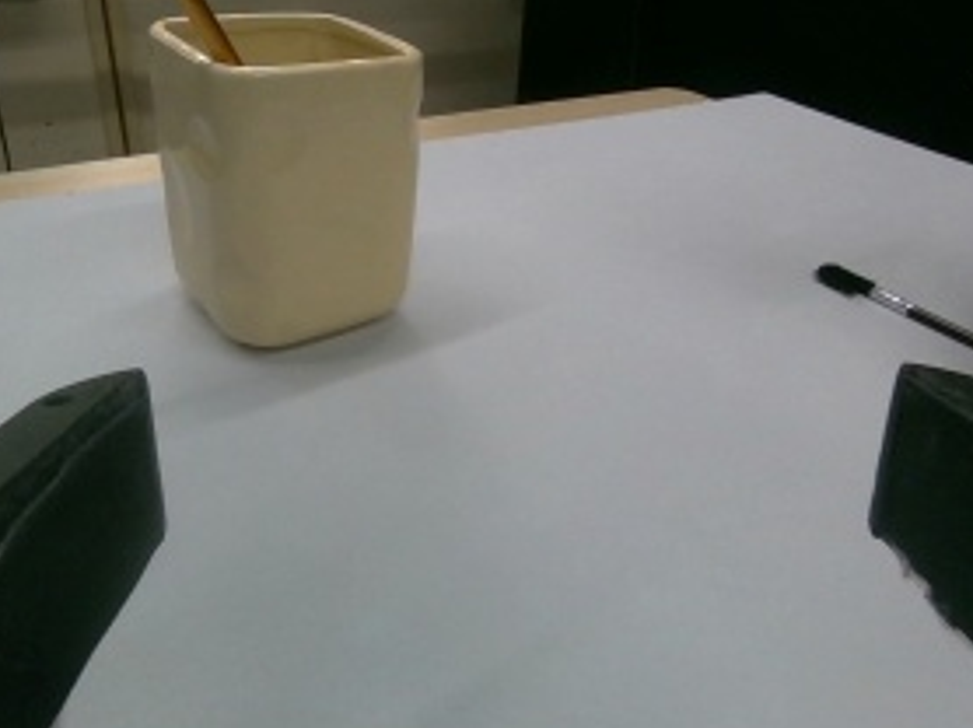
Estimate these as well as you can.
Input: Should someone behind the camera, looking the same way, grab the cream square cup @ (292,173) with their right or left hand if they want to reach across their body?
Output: right
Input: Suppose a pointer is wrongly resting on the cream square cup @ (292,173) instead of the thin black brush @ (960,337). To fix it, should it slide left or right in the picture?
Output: right
